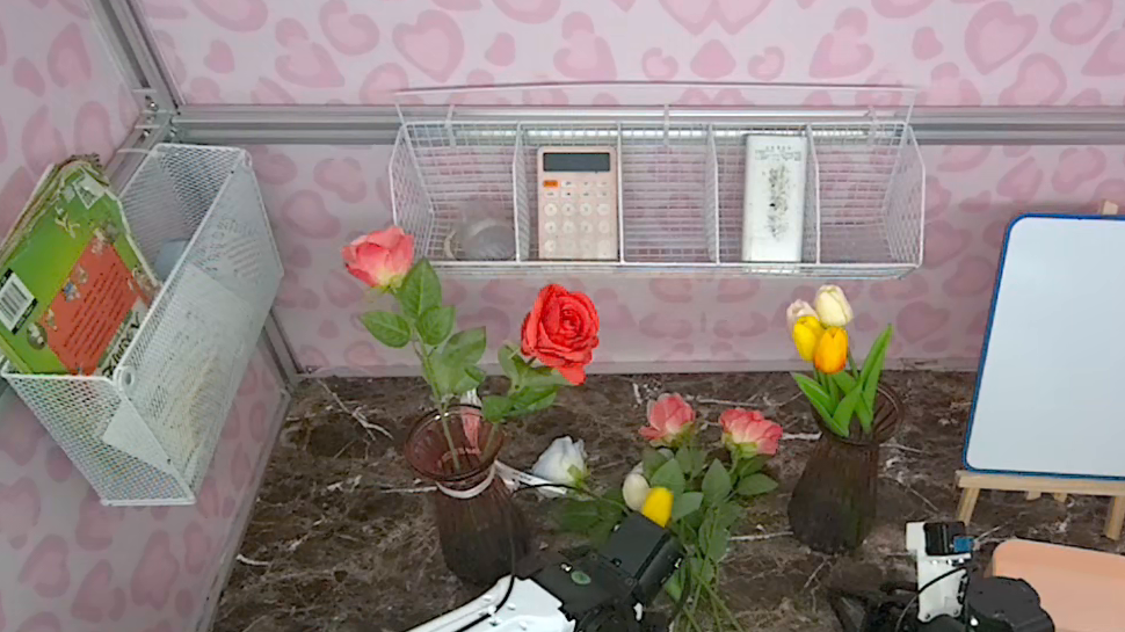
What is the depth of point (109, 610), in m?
0.896
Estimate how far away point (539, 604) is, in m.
0.613
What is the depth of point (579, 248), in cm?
96.6
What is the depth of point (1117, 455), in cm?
99.2
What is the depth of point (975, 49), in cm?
93.5
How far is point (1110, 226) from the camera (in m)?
0.876
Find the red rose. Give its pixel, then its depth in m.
(560, 327), 0.738 m
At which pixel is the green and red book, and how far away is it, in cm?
(65, 291), 72.9 cm
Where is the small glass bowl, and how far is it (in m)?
(479, 241), 0.940 m
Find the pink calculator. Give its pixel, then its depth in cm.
(580, 190), 95.4 cm
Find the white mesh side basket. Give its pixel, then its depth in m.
(147, 434), 0.740 m
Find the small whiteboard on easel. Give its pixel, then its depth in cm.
(1076, 391), 96.1 cm
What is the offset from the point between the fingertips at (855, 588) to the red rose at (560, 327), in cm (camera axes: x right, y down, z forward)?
-28.7, -24.9, -16.1
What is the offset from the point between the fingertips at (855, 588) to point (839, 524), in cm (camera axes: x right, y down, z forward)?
0.3, -5.7, 9.7
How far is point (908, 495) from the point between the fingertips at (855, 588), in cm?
23.8
